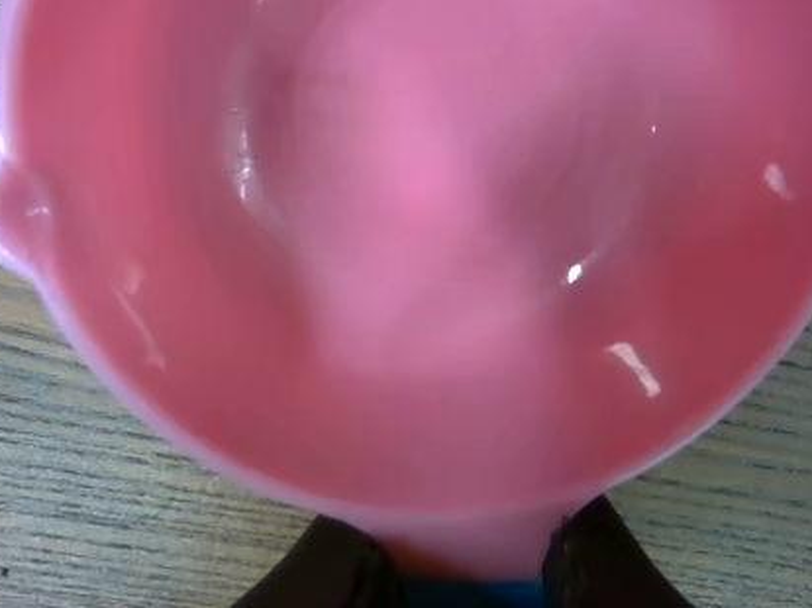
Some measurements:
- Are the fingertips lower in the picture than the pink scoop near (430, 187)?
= yes
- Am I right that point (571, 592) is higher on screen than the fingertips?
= no
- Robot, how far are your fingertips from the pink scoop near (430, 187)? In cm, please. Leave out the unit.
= 4.4
